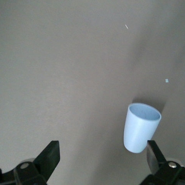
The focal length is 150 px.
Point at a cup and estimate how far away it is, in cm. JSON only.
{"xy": [140, 127], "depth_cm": 31.2}
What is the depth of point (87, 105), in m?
0.389
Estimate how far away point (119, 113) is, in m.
0.394
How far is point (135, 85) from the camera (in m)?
0.372
